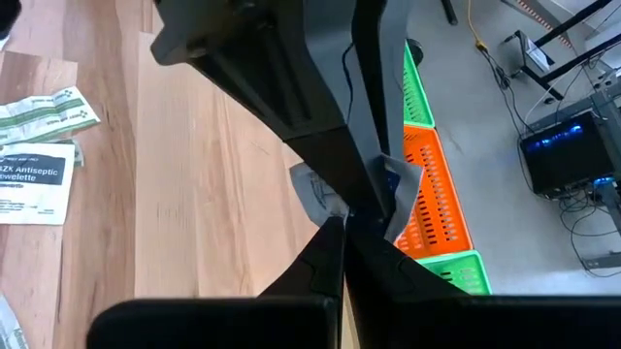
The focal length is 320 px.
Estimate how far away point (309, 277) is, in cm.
6.4
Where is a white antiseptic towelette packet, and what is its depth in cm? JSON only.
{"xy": [35, 163], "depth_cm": 21.7}
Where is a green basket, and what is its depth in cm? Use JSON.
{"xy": [458, 267], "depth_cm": 34.8}
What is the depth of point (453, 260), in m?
0.324
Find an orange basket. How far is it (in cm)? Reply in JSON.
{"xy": [434, 236], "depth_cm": 37.1}
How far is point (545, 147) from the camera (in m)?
2.383
